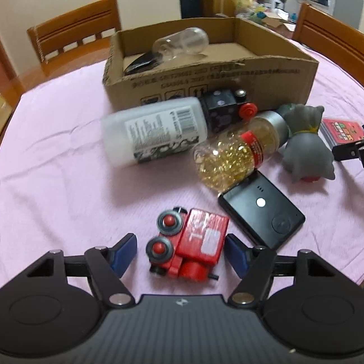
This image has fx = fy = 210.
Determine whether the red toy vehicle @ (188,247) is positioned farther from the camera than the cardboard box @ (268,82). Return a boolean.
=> False
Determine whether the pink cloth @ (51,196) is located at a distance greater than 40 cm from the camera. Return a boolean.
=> False
